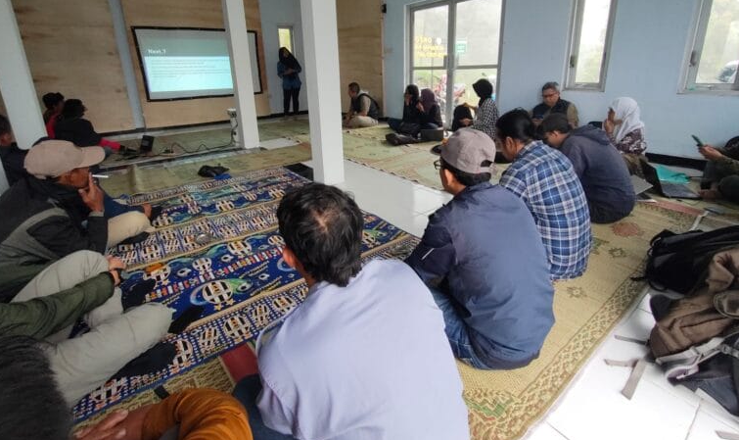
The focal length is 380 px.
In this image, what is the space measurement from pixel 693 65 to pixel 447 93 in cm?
350

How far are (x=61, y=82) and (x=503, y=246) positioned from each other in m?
7.82

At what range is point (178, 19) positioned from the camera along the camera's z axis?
6954 mm

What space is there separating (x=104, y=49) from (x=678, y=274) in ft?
26.8

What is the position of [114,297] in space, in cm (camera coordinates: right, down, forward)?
(-111, 34, 165)

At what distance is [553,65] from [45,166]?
5.40 m

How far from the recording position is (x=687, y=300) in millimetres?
1419

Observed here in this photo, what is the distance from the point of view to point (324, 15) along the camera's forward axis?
3292mm

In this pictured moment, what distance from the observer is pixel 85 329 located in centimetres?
172

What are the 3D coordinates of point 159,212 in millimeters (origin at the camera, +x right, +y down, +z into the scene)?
(-1659, -62, 2980)

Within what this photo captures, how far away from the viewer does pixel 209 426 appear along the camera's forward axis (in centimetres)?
65

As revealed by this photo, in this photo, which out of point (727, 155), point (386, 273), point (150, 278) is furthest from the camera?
point (727, 155)

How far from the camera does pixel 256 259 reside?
234 centimetres

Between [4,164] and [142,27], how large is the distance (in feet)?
17.0

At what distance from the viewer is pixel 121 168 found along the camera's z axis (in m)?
4.53

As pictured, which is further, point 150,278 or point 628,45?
point 628,45

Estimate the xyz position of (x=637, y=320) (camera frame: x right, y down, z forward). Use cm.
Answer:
(126, 47, 176)

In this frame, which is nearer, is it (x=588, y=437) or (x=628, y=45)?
(x=588, y=437)

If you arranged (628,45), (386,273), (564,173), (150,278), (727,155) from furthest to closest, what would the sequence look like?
1. (628,45)
2. (727,155)
3. (150,278)
4. (564,173)
5. (386,273)

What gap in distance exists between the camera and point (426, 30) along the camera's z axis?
22.3ft

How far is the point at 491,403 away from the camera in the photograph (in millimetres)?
1348

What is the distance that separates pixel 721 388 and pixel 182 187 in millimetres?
3998

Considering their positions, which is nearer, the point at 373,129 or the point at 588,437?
the point at 588,437
